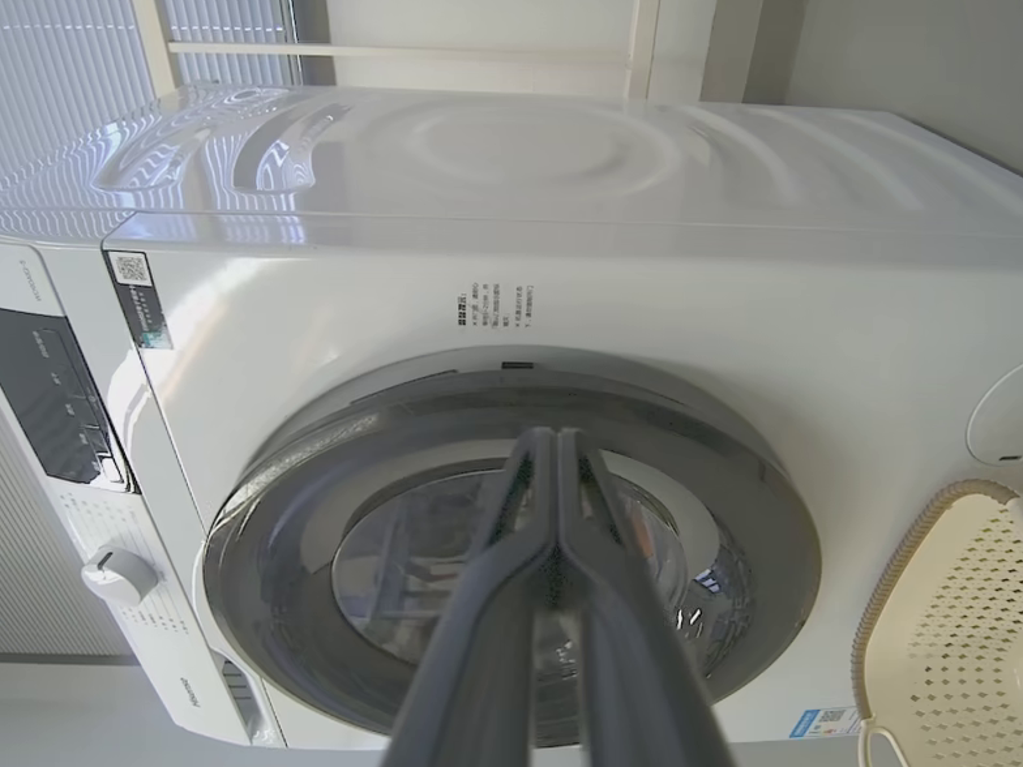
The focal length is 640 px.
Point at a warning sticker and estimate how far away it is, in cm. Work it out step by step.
Location: (493, 303)
Edge pixels: (456, 305), (534, 305)
Apparent span = 534 − 456 = 78 px
Actual span ≈ 4.6 cm
Depth = focal length × actual span / apparent span = 640 × 4.6 / 78 = 37.7 cm
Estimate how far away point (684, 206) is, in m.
0.417
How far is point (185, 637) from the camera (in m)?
0.538
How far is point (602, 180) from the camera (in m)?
0.453
